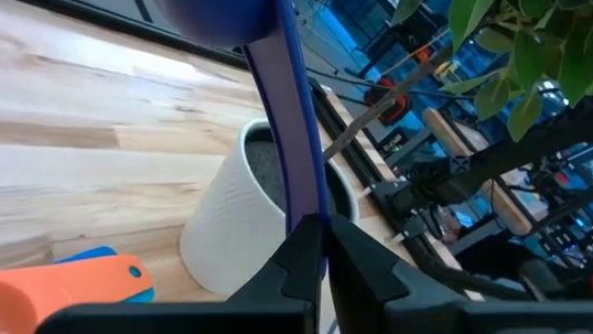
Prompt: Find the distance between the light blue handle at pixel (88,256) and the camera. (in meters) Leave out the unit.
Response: 0.236

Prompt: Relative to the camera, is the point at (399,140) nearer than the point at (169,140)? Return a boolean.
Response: False

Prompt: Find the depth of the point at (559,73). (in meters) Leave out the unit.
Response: 0.177

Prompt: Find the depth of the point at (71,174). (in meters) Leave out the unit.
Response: 0.323

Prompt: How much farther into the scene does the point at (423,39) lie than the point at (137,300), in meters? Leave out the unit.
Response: 3.387

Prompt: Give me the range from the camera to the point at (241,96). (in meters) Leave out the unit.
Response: 0.640

